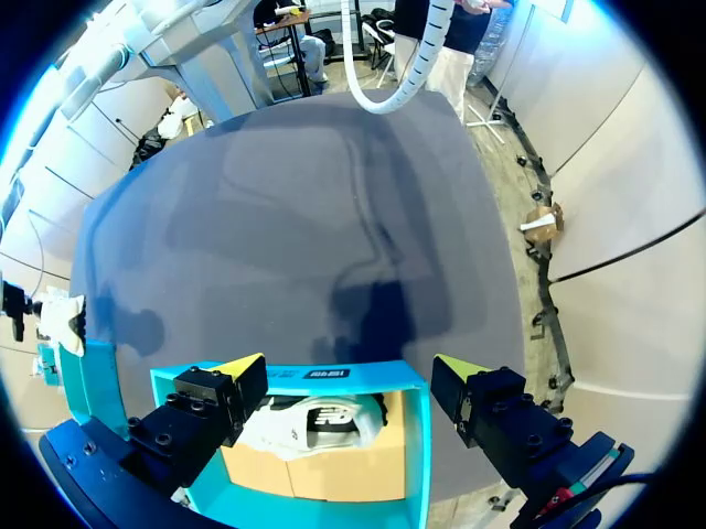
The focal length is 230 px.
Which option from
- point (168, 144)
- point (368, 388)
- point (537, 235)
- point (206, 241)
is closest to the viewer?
point (368, 388)

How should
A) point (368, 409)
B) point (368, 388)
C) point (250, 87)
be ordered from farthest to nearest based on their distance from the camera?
point (250, 87)
point (368, 409)
point (368, 388)

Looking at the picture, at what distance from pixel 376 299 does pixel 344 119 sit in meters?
0.416

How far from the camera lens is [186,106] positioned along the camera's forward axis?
1.536m

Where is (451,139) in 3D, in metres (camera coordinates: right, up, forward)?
(0.230, 0.299, 0.437)

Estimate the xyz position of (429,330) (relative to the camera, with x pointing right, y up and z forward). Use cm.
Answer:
(12.6, -9.6, 35.0)

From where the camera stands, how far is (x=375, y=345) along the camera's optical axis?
351 mm

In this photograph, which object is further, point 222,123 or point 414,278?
point 222,123

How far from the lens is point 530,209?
118.3 centimetres

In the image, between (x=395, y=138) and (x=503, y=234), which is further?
(x=395, y=138)

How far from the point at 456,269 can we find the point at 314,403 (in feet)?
0.993

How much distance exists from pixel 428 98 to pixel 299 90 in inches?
58.23

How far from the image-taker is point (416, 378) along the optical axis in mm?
222

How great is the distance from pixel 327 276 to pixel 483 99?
2.291 metres

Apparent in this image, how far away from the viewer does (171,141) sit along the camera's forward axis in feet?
5.364

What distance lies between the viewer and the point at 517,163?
4.169 feet

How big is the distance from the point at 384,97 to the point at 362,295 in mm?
507

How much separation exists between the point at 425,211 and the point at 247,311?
364mm

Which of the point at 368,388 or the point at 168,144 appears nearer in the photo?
the point at 368,388

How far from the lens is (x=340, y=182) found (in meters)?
0.423

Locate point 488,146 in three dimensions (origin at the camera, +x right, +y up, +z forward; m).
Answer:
(1.006, 0.910, 1.314)

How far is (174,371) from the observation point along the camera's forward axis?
238 mm

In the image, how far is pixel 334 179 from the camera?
426 mm
